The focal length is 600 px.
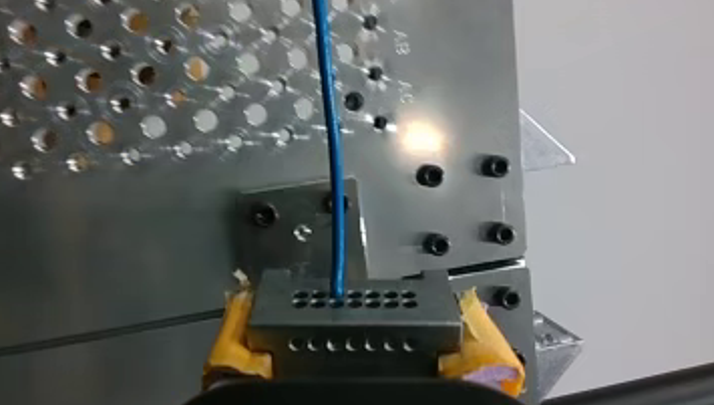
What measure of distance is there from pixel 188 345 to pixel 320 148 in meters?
0.100

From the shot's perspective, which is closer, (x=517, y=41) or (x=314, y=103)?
(x=314, y=103)

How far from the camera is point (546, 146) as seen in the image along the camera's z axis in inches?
11.45

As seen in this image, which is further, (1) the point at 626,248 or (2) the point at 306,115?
(1) the point at 626,248

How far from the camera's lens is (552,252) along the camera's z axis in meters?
0.308

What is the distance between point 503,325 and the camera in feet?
0.904

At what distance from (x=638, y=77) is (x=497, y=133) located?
0.090 meters

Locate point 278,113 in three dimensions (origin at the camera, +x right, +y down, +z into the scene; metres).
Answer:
(-0.032, -0.036, 0.246)

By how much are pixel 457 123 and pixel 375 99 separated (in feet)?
0.123

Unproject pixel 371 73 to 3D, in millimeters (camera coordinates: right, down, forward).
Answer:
(6, -53, 252)

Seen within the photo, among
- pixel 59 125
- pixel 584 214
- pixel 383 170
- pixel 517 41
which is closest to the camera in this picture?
pixel 59 125

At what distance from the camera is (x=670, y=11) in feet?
0.994

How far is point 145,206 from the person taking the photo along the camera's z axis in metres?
0.240

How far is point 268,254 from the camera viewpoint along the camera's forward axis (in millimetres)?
248

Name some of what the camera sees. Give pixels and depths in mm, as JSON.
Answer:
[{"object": "grey connector", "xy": [357, 309], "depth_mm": 119}]

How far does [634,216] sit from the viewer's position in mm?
316

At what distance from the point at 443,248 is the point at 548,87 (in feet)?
0.308

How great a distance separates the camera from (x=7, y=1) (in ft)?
0.729
